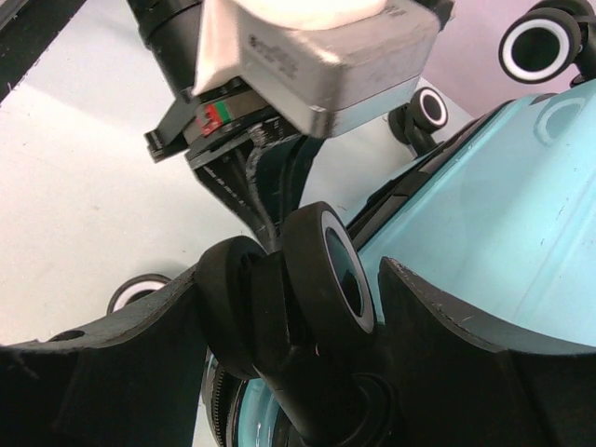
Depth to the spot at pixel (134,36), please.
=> 35.0 centimetres
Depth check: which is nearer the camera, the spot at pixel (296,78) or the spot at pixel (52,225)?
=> the spot at pixel (296,78)
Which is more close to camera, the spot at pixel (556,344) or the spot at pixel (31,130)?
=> the spot at pixel (556,344)
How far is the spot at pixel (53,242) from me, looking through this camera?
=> 28.4 centimetres
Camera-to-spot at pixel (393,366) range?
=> 12.1 centimetres
